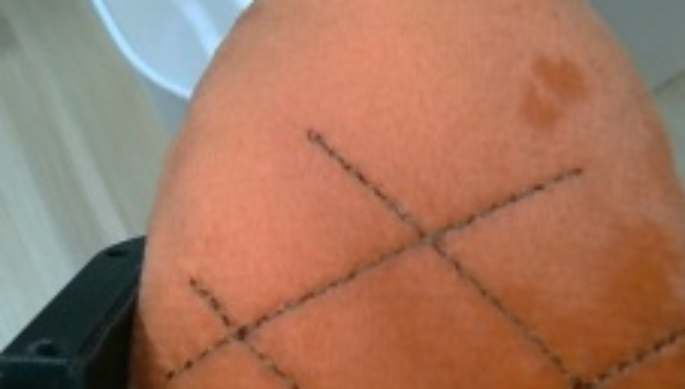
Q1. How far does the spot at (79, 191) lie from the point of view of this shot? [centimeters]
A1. 30 centimeters.

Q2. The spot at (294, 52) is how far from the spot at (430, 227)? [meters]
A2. 0.02 meters.

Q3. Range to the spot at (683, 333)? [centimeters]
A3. 7 centimeters.

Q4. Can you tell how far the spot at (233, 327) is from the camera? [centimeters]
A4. 6 centimeters.

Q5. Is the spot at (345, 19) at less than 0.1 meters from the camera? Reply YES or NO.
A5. YES.

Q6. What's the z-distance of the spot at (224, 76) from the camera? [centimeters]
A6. 7 centimeters.

